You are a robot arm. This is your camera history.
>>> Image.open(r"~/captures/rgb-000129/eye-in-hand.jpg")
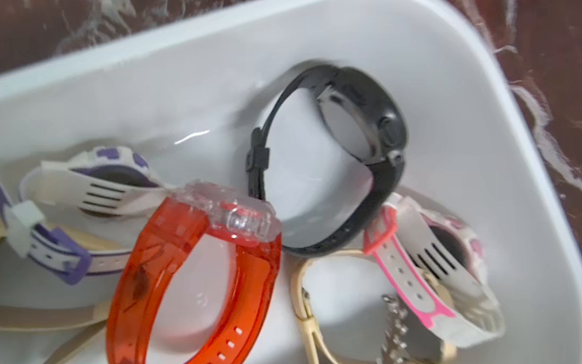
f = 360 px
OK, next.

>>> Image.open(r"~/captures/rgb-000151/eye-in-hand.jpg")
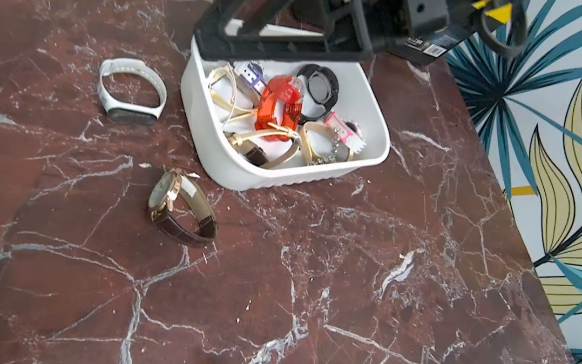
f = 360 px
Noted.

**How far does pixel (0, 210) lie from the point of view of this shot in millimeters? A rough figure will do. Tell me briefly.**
I'd say 232mm.

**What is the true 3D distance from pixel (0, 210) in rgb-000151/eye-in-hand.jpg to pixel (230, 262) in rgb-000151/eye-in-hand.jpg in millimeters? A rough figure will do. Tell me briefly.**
It's about 197mm.

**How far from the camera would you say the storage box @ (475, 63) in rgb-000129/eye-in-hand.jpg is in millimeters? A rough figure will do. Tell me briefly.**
Estimated at 151mm.

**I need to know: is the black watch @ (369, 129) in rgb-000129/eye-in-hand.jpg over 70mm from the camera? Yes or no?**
Yes

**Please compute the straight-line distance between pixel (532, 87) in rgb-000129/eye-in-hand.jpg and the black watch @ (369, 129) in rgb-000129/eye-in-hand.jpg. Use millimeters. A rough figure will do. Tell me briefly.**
Around 152mm, point to point.

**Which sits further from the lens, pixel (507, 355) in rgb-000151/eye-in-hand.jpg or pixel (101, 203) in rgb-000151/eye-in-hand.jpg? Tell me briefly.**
Farther: pixel (507, 355) in rgb-000151/eye-in-hand.jpg

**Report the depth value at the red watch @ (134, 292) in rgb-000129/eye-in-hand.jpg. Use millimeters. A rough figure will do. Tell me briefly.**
Maybe 112mm.

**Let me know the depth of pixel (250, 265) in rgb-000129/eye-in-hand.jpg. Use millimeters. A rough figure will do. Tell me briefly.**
About 144mm from the camera.

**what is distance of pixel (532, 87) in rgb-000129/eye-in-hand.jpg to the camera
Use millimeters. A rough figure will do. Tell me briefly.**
Maybe 256mm.

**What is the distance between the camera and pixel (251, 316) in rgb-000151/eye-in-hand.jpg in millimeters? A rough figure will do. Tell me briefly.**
About 334mm.

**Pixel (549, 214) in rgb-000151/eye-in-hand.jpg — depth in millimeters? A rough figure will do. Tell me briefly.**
Pixel (549, 214) in rgb-000151/eye-in-hand.jpg sits about 767mm away.

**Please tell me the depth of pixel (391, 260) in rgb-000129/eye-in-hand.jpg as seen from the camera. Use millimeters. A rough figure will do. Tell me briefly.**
About 161mm from the camera.

